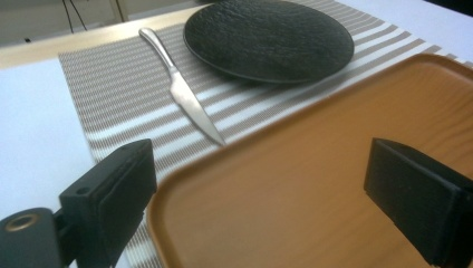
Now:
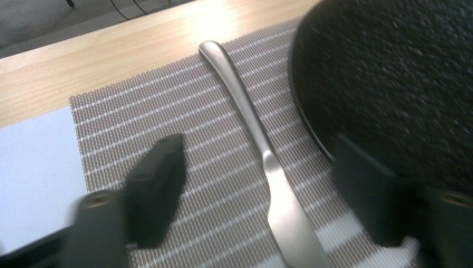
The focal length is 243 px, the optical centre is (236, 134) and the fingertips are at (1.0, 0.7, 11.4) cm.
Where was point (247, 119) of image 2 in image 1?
[163, 57]
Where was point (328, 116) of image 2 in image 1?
[203, 48]
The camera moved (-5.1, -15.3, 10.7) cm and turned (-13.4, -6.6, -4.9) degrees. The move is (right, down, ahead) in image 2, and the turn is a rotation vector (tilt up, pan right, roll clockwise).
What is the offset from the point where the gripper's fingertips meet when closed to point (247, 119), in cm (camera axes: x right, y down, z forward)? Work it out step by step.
In image 1: (163, 57)
Lens distortion: small
Corrected for the turn = (163, 57) rotated by (13.4, 6.6, 4.9) degrees = (196, -14)
Parallax in y = -14 − 119 = -133 px
Pixels from centre = -14 − 134 = -148 px
Depth = (focal length × move down − pixels from centre × move ahead) / parallax = (243 × (-15.3) − (-148) × 10.7) / (-133) = (-3717.9 − (-1583.6)) / (-133) = -2134.3 / (-133) = 16.0 cm
Right of the camera = (x − centre x) × depth / focal length = (247 − 236) × 16.0 / 243 = 0.7 cm
Down from the camera = (y − centre y) × depth / focal length = (119 − 134) × 16.0 / 243 = -1.0 cm
Offset = (right, down, depth) − fingertips = (0.7, -1.0, 16.0) − (1.0, 0.7, 11.4) = (-0.3, -1.7, 4.6) cm
Between the fingers? no
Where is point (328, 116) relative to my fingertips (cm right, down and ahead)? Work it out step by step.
In image 1: (203, 48)
Lens distortion: small
Corrected for the turn = (203, 48) rotated by (13.4, 6.6, 4.9) degrees = (240, -24)
Parallax in y = -24 − 116 = -140 px
Pixels from centre = -24 − 134 = -158 px
Depth = (focal length × move down − pixels from centre × move ahead) / parallax = (243 × (-15.3) − (-158) × 10.7) / (-140) = (-3717.9 − (-1690.6)) / (-140) = -2027.3 / (-140) = 14.5 cm
Right of the camera = (x − centre x) × depth / focal length = (328 − 236) × 14.5 / 243 = 5.5 cm
Down from the camera = (y − centre y) × depth / focal length = (116 − 134) × 14.5 / 243 = -1.1 cm
Offset = (right, down, depth) − fingertips = (5.5, -1.1, 14.5) − (1.0, 0.7, 11.4) = (4.5, -1.8, 3.1) cm
Between the fingers? no
